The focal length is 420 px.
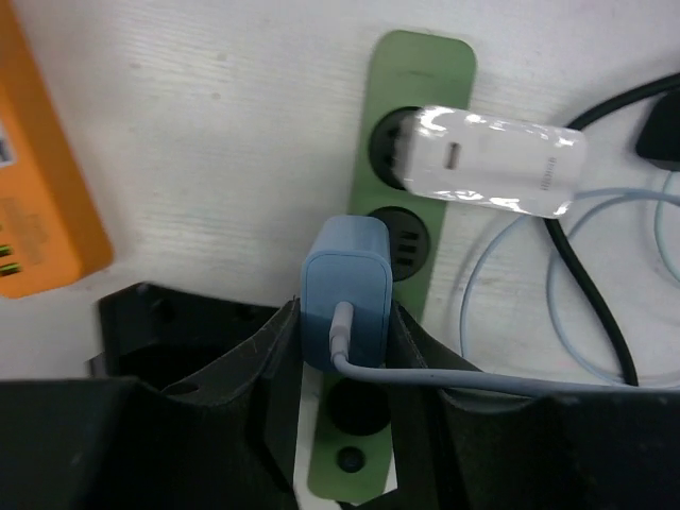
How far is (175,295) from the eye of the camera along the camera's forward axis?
13.6 cm

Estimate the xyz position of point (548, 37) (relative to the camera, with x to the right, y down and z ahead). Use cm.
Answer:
(9.7, -10.9, 20.1)

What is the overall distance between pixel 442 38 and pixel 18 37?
0.655 ft

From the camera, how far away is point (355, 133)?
0.214 m

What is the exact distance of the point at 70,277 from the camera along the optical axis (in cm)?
20.4

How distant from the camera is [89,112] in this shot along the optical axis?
212mm

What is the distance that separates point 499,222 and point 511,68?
3.04 inches

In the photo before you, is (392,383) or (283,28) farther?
(283,28)

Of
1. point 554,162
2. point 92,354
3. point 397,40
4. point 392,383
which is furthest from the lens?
point 92,354

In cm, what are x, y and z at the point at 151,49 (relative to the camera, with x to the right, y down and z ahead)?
(-9.7, -10.5, 20.4)

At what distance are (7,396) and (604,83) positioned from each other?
25.3 cm

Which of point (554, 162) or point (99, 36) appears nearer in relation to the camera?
point (554, 162)

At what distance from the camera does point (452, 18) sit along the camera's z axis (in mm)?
199

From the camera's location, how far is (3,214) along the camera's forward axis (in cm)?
19.5

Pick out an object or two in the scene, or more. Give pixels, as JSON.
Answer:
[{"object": "pale cable", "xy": [499, 374]}]

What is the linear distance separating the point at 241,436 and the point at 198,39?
0.220m

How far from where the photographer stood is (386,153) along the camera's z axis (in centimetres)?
18.7

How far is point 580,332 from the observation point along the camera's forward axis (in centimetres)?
24.2
